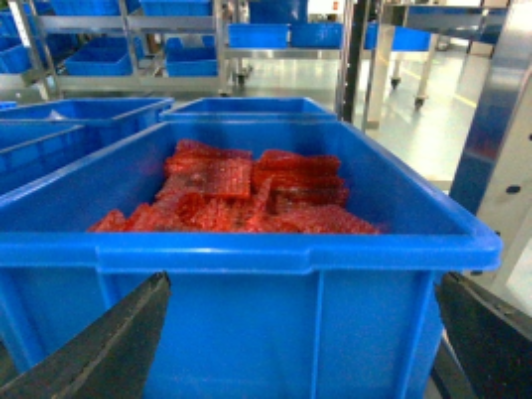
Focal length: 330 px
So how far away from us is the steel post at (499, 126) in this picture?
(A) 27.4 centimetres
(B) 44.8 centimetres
(A)
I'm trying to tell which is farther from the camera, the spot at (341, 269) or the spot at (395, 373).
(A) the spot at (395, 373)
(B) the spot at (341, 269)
(A)
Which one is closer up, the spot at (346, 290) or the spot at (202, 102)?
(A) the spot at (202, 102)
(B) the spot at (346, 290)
(B)
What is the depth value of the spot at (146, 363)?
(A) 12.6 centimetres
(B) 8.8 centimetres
(B)
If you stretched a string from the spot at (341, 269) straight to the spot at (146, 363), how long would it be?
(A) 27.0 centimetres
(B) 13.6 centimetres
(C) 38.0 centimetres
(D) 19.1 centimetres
(B)
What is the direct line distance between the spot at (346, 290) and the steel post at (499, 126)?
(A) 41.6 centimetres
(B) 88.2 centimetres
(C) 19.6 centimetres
(C)
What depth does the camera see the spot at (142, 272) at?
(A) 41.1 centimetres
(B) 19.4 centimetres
(B)
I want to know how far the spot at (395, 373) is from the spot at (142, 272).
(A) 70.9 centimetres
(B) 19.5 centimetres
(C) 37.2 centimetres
(B)
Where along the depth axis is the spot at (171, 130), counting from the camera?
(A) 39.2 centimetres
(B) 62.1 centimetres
(B)
